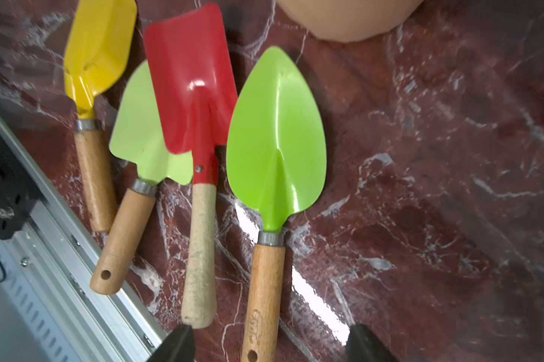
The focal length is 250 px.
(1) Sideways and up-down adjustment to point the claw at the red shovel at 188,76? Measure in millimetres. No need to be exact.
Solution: 64 mm left, 75 mm up
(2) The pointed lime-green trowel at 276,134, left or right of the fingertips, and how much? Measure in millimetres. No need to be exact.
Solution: 3 mm right
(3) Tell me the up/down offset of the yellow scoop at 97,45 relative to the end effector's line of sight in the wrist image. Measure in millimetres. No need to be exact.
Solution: 96 mm up
